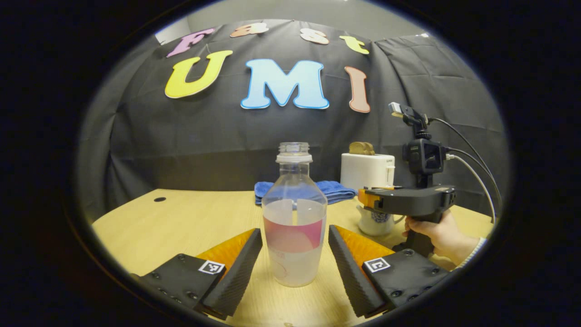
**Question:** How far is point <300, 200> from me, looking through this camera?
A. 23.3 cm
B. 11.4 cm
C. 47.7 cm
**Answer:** B.

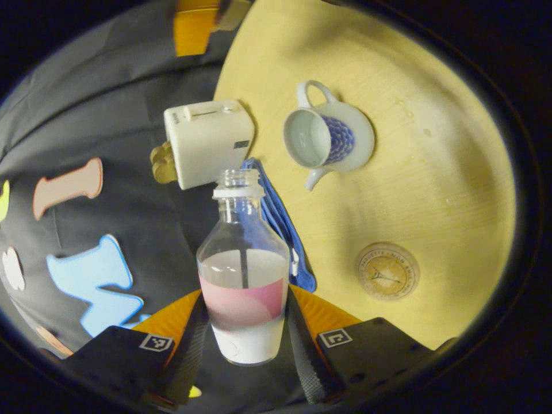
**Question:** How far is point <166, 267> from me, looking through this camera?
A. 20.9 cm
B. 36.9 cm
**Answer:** B.

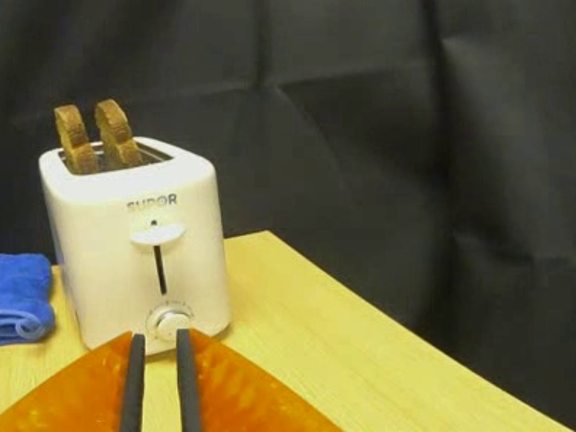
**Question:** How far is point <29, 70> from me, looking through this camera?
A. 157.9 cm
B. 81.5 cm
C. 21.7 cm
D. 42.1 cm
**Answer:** D.

